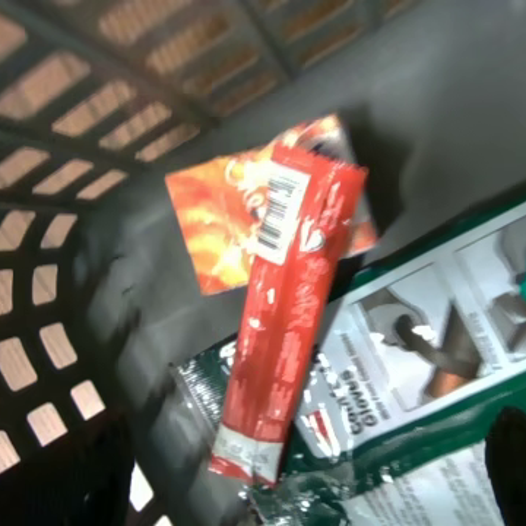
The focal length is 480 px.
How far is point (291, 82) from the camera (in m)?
0.188
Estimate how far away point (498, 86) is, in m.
0.187
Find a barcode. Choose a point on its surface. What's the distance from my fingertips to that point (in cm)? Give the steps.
Where the fingertips would meet: pixel (303, 431), depth ≈ 9.5 cm
Barcode: pixel (287, 187), depth ≈ 16.3 cm
Forward = object depth - fingertip depth = 16.3 - 9.5 = 6.8 cm
Right of the fingertips ≈ -0.6 cm
Down from the fingertips ≈ -6.0 cm
Straight-line distance = sqrt(forward^2 + right^2 + down^2) = sqrt(6.8^2 + (-0.6)^2 + (-6.0)^2) = 9.1 cm
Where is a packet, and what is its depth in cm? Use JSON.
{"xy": [316, 183], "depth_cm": 15.9}
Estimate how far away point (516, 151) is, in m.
0.189
